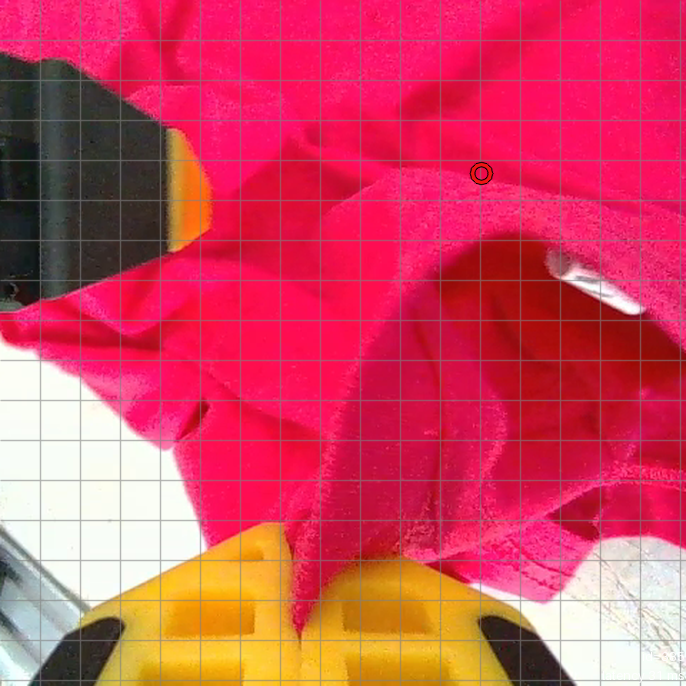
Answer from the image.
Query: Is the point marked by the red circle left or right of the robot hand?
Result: Right
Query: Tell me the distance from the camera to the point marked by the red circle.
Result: 0.226 metres
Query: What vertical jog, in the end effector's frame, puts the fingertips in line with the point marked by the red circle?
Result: Up 0.035 metres
